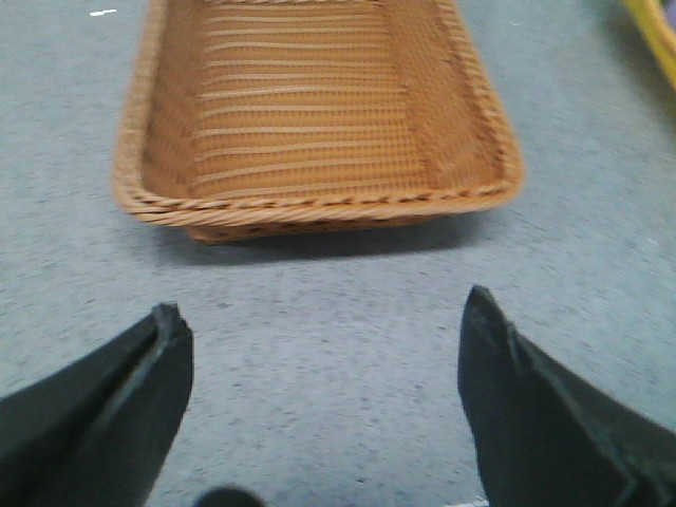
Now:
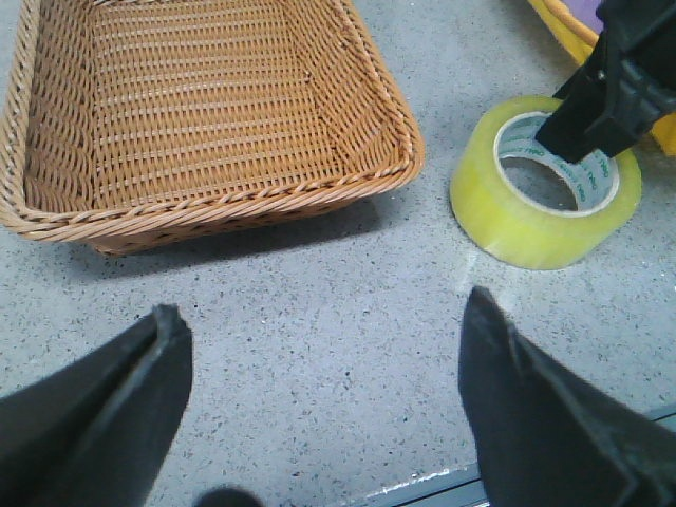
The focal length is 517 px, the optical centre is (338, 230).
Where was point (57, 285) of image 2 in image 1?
[150, 266]
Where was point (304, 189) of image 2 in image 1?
[399, 199]
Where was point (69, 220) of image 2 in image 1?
[178, 206]
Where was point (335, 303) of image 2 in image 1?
[411, 315]
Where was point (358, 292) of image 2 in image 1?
[436, 306]
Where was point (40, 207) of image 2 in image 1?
[153, 191]
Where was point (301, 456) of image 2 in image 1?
[368, 463]
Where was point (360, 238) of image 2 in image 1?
[442, 253]
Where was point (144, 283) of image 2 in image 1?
[230, 273]
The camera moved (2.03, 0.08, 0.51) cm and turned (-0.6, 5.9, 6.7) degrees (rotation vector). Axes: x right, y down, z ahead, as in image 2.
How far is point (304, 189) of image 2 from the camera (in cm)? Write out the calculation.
In image 1: (399, 199)
Lens distortion: small
Without the rotation = (399, 199) rotated by (0.6, -5.9, -6.7) degrees = (341, 190)
Parallax in x = 341 - 304 = 37 px
Pixels from centre = 341 - 338 = 3 px
Depth = (focal length * move right - pixels from centre * move ahead) / parallax = (517 * 2.03 - 3 * 0.51) / 37 = (1049.51 - 1.53) / 37 = 1047.98 / 37 = 28.3 cm
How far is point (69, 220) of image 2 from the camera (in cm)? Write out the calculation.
In image 1: (178, 206)
Lens distortion: small
Without the rotation = (178, 206) rotated by (0.6, -5.9, -6.7) degrees = (115, 222)
Parallax in x = 115 - 69 = 46 px
Pixels from centre = 115 - 338 = -223 px
Depth = (focal length * move right - pixels from centre * move ahead) / parallax = (517 * 2.03 - (-223) * 0.51) / 46 = (1049.51 - (-113.73)) / 46 = 1163.24 / 46 = 25.3 cm
